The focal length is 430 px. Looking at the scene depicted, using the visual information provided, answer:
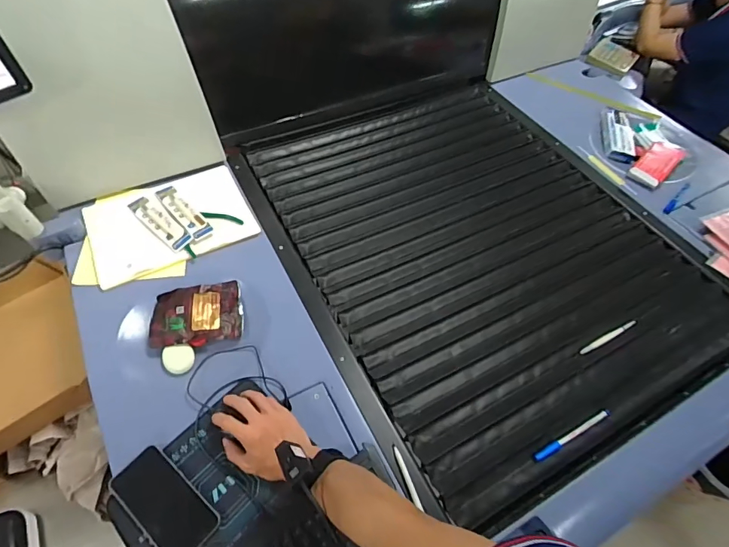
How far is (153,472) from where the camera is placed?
60.7cm

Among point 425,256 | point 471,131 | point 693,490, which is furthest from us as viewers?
point 693,490

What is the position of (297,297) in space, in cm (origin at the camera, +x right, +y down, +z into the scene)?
(-12.7, 4.5, 81.4)

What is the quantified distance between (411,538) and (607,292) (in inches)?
25.94

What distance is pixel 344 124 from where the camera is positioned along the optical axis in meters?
1.161

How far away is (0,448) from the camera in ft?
2.664

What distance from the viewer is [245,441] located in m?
0.592

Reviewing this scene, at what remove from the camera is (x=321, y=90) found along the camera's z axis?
4.740 feet

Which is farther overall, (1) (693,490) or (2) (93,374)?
(1) (693,490)

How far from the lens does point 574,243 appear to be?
882mm

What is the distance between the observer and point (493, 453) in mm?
701

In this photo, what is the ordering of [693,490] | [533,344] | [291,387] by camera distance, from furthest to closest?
1. [693,490]
2. [533,344]
3. [291,387]

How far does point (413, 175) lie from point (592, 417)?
0.633m

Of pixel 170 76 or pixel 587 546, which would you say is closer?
pixel 170 76

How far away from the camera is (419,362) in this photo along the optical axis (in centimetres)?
74.0

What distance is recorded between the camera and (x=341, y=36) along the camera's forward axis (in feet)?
4.540

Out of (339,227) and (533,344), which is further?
(339,227)

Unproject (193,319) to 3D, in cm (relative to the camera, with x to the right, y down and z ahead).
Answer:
(-30.9, 8.2, 76.7)

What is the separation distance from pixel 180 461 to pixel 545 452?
56.0 centimetres

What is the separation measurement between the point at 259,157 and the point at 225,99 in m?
0.394

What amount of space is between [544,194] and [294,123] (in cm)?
65.6

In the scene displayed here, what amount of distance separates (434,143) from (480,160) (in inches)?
5.23

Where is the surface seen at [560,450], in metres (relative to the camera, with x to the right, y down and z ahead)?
(0.310, 0.280, 0.672)
